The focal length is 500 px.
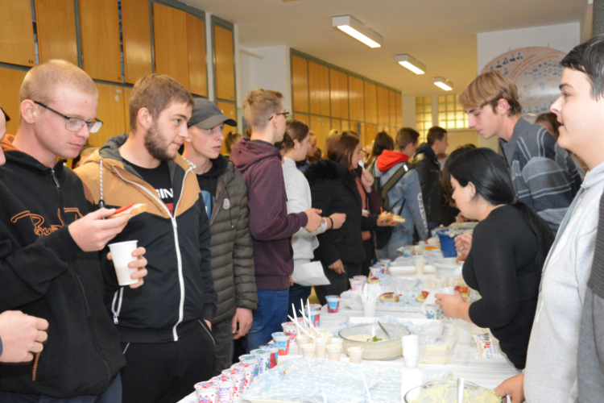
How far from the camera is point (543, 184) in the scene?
2250 mm

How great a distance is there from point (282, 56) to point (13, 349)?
25.8ft

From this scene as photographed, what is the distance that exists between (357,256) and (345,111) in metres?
7.47

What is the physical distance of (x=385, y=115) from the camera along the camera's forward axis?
13.5 m

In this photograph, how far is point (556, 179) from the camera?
2234 mm

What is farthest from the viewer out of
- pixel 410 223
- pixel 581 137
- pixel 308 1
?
pixel 308 1

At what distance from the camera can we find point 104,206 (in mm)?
1965

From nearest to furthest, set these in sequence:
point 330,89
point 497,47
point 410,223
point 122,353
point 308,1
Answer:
point 122,353
point 410,223
point 308,1
point 497,47
point 330,89

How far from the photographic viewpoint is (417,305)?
259 cm

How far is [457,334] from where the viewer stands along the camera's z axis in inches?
80.7

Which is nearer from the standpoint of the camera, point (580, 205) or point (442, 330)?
point (580, 205)

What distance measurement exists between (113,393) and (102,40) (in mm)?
4123

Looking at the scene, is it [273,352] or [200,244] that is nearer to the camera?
[273,352]

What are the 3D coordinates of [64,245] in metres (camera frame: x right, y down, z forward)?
(-0.66, 0.12, 1.38)

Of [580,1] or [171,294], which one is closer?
[171,294]

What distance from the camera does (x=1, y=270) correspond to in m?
1.32

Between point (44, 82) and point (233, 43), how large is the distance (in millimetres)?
5915

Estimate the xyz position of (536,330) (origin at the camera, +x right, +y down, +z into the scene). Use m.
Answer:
(0.57, 0.31, 1.20)

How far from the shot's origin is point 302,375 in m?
1.63

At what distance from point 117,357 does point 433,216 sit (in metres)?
4.82

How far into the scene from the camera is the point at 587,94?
1.08 metres

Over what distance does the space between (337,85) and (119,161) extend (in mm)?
9113

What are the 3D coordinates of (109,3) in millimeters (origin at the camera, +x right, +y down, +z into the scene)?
(-1925, -1973, 4961)
